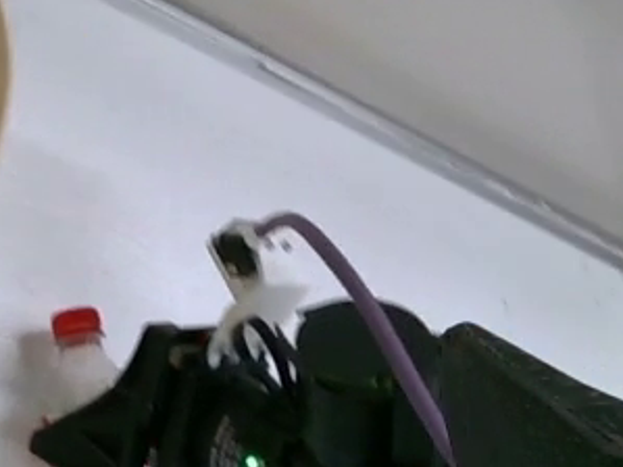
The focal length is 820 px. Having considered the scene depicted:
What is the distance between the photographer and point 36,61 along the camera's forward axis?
57.3 cm

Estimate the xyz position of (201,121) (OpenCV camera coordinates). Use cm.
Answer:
(-9.0, -9.0, 65.8)

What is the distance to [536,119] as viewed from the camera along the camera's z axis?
853mm

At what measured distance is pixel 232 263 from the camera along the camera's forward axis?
415mm

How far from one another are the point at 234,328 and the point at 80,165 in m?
0.23

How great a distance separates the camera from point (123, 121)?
1.986 ft

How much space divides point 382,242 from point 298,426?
1.316 feet

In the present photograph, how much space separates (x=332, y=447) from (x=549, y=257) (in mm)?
639

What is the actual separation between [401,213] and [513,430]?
0.67 m

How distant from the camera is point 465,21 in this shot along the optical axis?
28.80 inches

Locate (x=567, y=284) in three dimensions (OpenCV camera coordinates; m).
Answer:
(0.280, 0.057, 0.932)

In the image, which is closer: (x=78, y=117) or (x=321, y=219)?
(x=78, y=117)

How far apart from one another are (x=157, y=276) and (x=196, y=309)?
0.04 meters

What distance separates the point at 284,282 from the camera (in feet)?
1.35

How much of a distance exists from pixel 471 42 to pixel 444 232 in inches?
7.19

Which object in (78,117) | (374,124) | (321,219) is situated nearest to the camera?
(78,117)

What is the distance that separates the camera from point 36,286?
1.672ft

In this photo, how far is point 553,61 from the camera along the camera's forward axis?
0.78m

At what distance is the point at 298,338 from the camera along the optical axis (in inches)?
13.43

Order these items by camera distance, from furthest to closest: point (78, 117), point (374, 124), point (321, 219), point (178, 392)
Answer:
point (374, 124), point (321, 219), point (78, 117), point (178, 392)

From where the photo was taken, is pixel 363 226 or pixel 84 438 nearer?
pixel 84 438

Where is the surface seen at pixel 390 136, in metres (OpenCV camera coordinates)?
(0.076, -0.095, 0.820)
